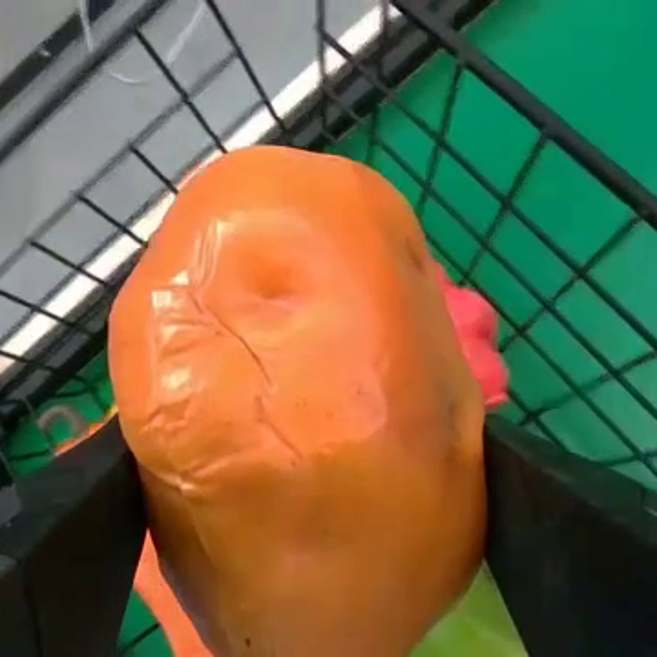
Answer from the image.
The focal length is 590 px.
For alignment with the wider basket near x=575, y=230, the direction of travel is right.
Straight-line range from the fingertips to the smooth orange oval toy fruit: 3.1 cm.
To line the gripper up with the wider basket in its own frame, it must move 1.1 cm up.
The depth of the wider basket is 25.1 cm.
